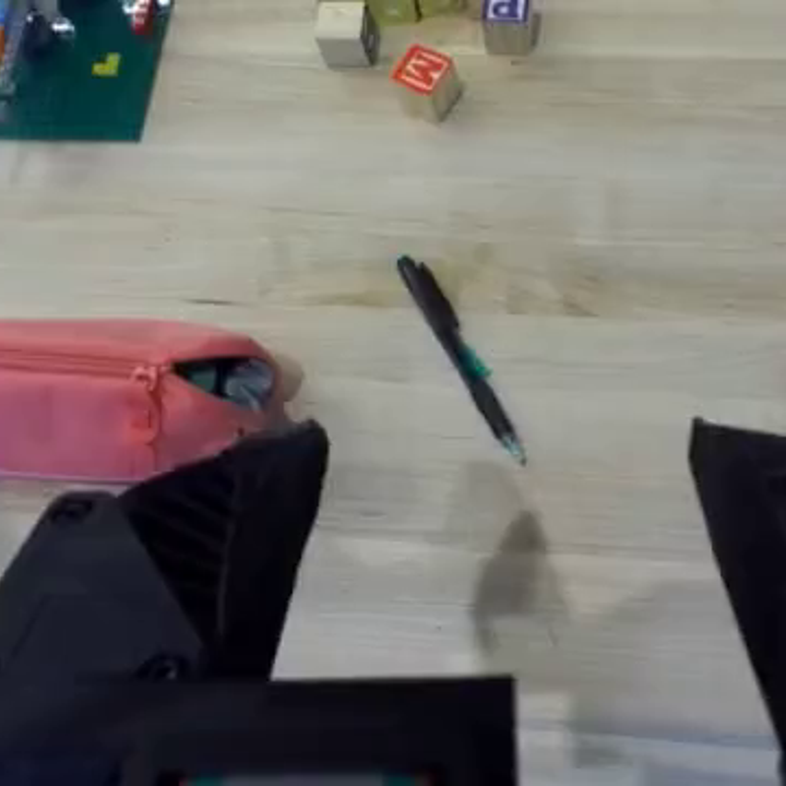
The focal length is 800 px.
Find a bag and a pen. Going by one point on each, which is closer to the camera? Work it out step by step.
Bag: pixel (5, 396), depth ≈ 40.0 cm
Pen: pixel (418, 280), depth ≈ 47.3 cm
Compare the depths: 40.0 < 47.3
Answer: bag
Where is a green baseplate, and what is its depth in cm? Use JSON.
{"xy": [68, 105], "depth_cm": 54.1}
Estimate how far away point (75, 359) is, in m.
0.392
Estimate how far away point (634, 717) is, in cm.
40.4
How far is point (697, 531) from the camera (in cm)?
42.7
